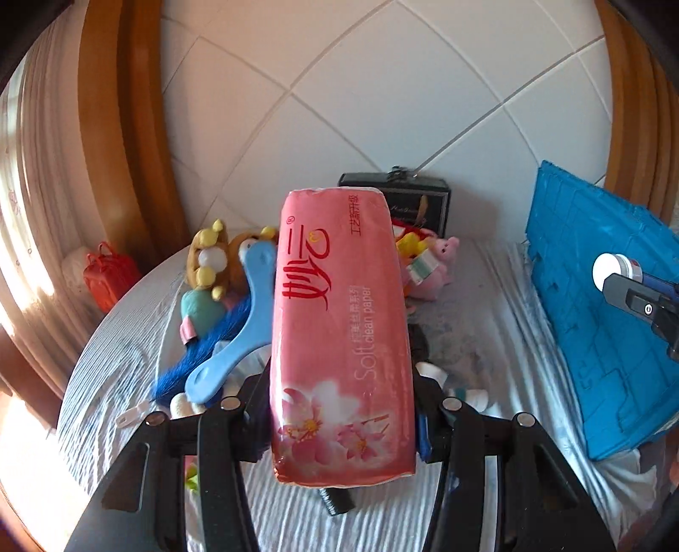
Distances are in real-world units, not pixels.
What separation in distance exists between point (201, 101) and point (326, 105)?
39.6cm

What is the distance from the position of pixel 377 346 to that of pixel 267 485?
0.29 m

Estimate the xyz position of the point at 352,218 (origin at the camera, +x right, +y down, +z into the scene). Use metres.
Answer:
(0.006, -0.029, 0.107)

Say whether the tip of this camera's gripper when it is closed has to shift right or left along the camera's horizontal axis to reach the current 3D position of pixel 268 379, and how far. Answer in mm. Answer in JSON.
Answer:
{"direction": "left", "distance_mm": 26}

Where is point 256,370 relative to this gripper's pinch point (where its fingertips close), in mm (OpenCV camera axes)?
(-114, 80, 208)

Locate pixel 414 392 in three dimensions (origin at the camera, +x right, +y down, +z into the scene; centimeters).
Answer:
(2.7, 3.8, 8.5)

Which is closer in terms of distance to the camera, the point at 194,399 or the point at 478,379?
the point at 194,399

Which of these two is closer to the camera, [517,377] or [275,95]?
[517,377]

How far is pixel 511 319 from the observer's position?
0.42m

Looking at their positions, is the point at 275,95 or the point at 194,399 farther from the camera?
the point at 275,95

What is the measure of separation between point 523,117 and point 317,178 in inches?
24.65

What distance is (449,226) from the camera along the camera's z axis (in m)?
0.70

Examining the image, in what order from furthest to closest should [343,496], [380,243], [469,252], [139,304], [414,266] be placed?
1. [469,252]
2. [139,304]
3. [414,266]
4. [343,496]
5. [380,243]

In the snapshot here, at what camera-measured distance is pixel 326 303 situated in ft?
0.30

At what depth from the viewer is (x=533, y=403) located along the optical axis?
0.28 m

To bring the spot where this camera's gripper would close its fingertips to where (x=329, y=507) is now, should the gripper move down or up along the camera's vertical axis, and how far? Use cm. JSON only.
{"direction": "down", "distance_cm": 20.8}

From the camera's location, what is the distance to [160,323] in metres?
0.46

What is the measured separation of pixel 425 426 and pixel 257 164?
77.4 cm

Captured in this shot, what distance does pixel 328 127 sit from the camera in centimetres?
59.6

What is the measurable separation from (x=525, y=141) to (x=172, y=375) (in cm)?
95.6

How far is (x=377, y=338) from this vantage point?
0.09 metres

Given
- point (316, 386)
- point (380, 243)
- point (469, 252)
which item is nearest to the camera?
point (316, 386)

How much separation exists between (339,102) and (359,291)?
65.8cm

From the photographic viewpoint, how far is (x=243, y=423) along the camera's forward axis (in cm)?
7.1

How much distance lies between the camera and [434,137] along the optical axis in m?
0.57

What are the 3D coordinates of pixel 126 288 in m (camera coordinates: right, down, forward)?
(-0.666, 0.005, 0.622)

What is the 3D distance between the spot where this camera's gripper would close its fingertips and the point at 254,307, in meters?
0.23
